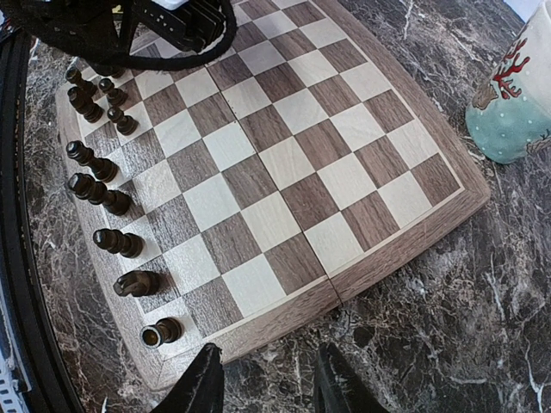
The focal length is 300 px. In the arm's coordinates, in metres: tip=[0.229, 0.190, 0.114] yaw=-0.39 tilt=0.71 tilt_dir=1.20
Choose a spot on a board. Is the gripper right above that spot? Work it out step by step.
Board: at (291, 168)
Where the gripper would land: (271, 326)
Offset right in the image ≈ 0.014 m
Offset up in the image ≈ 0.101 m
Image right, in the arm's axes = (cos(yaw), sin(yaw)) = (cos(-0.39), sin(-0.39)) = (0.925, -0.380)
Image up, in the arm's axes = (-sin(yaw), cos(yaw)) = (0.380, 0.925)
Move = offset right · image right + offset up · image up = 0.014 · (0.925, -0.380) + 0.101 · (0.380, 0.925) = (0.051, 0.088) m
Target = tip + move = (0.229, 0.190) + (0.051, 0.088) = (0.280, 0.278) m
Length of the move = √(0.051² + 0.088²) = 0.102 m
Lined up (within 0.02 m)? 0.102 ≥ 0.02, so no
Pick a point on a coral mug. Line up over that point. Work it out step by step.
Coral mug: at (508, 116)
Where the gripper would land: (271, 326)
Offset right in the image ≈ 0.185 m
Offset up in the image ≈ 0.137 m
Image right, in the arm's axes = (cos(yaw), sin(yaw)) = (cos(-0.39), sin(-0.39)) = (0.925, -0.380)
Image up, in the arm's axes = (-sin(yaw), cos(yaw)) = (0.380, 0.925)
Move = offset right · image right + offset up · image up = 0.185 · (0.925, -0.380) + 0.137 · (0.380, 0.925) = (0.223, 0.056) m
Target = tip + move = (0.229, 0.190) + (0.223, 0.056) = (0.452, 0.246) m
Length of the move = √(0.223² + 0.056²) = 0.230 m
Already lined up (within 0.02 m)? 0.230 ≥ 0.02, so no
